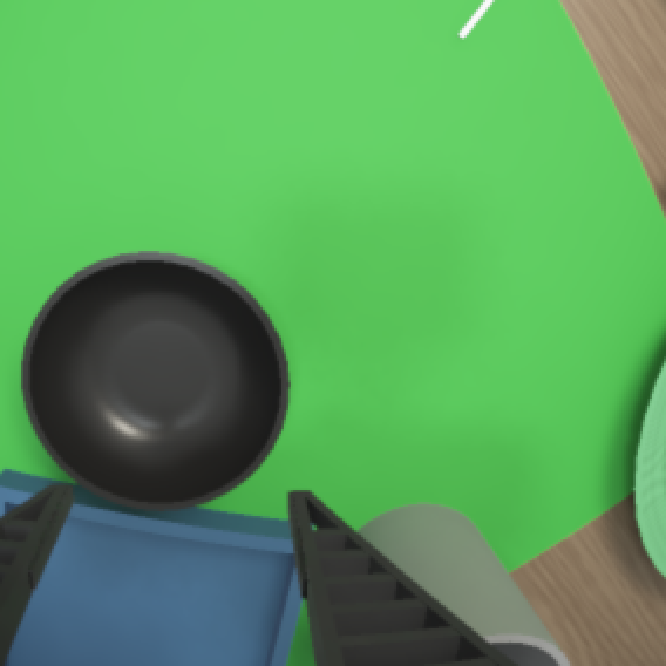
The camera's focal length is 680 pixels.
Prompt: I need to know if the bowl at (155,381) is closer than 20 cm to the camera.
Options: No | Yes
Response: No

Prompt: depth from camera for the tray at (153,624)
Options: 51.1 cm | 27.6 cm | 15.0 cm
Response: 27.6 cm

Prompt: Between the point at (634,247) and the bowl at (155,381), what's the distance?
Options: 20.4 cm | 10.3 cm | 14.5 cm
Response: 20.4 cm

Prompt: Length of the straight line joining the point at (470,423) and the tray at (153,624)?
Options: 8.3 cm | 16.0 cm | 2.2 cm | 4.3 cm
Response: 16.0 cm

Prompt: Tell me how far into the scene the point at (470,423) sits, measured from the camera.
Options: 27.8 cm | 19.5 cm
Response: 27.8 cm

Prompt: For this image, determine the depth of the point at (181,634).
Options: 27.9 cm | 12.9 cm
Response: 27.9 cm

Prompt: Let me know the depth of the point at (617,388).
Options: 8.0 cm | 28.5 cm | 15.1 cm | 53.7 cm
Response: 28.5 cm

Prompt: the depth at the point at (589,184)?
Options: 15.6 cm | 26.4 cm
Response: 26.4 cm

